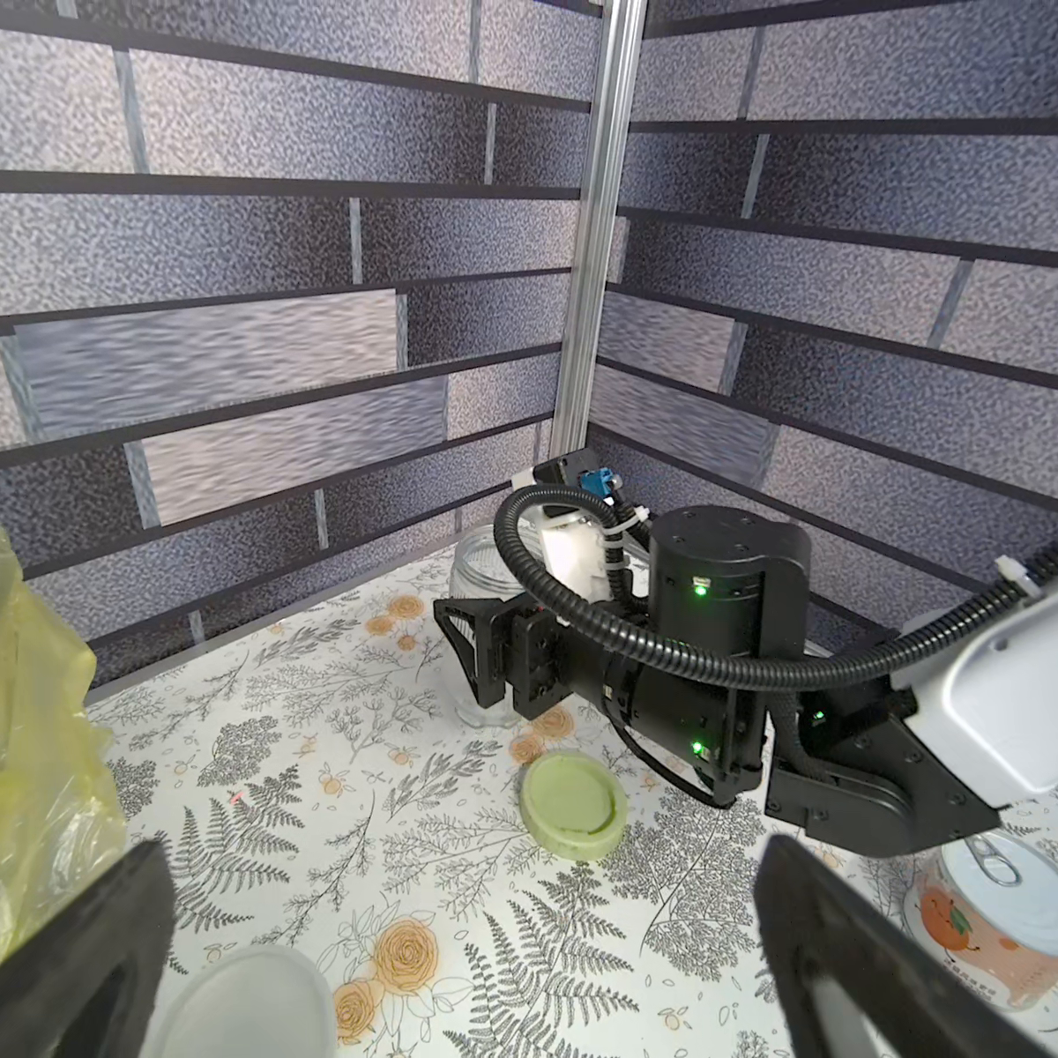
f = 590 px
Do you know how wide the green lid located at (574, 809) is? roughly 7.9 centimeters
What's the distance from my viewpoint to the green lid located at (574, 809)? roughly 44.9 centimeters
